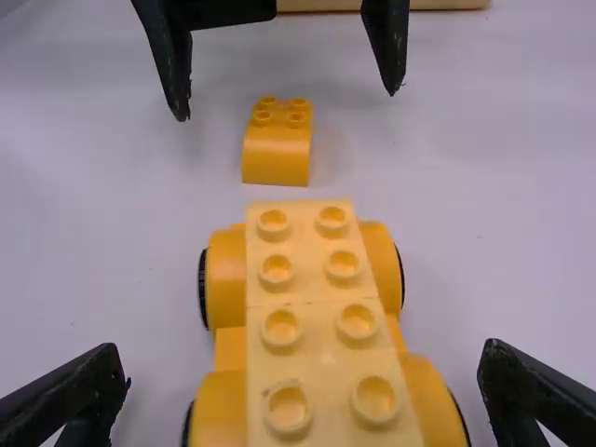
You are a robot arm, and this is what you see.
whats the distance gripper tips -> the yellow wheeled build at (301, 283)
Distance is 0.023m.
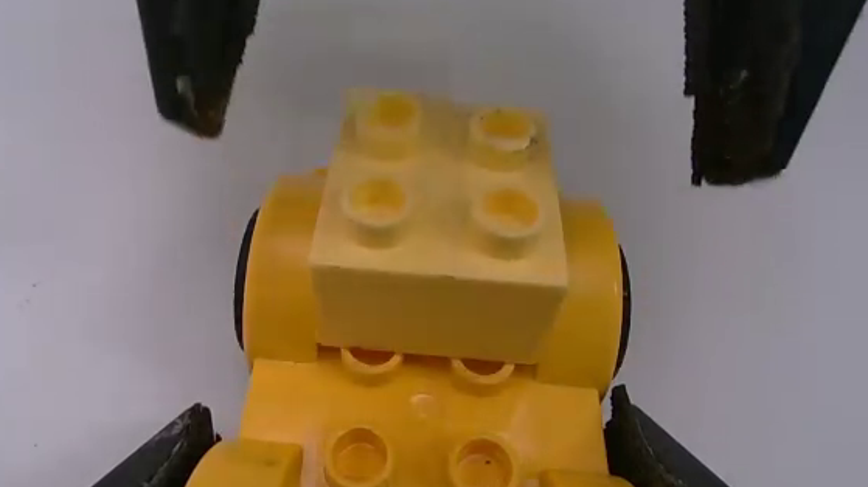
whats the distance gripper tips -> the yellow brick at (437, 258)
Distance is 0.039m.
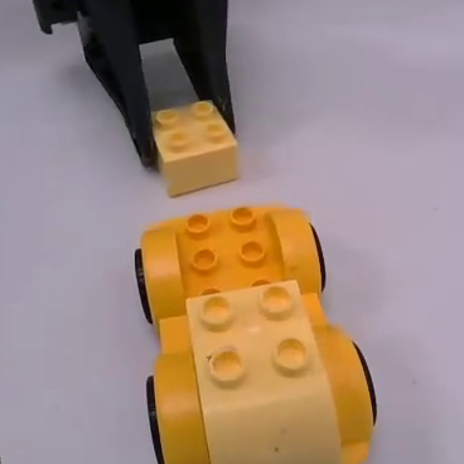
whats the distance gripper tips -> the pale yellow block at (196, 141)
Distance is 0.140m.
